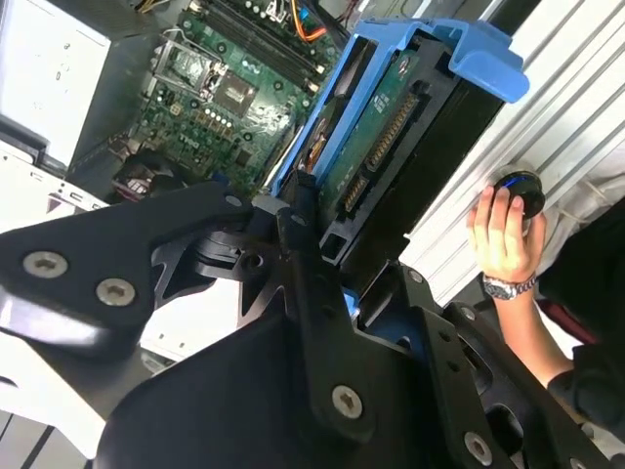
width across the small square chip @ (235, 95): 4.1 centimetres
